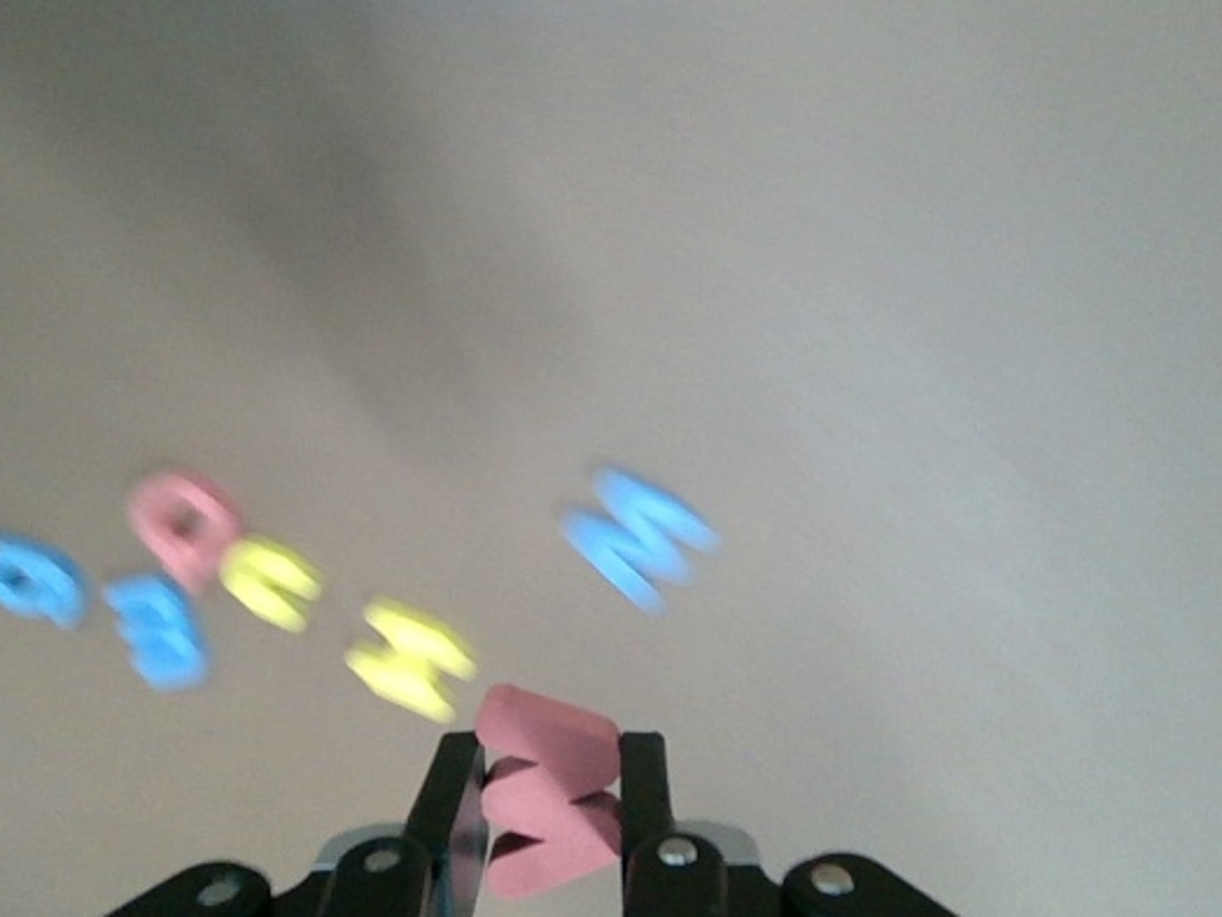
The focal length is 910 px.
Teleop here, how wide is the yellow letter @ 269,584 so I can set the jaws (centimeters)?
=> 3.5 centimeters.
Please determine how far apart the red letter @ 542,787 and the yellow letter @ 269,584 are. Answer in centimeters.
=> 20.5 centimeters.
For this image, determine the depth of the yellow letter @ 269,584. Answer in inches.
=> 12.6 inches.
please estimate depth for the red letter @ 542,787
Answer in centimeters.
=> 14.8 centimeters.
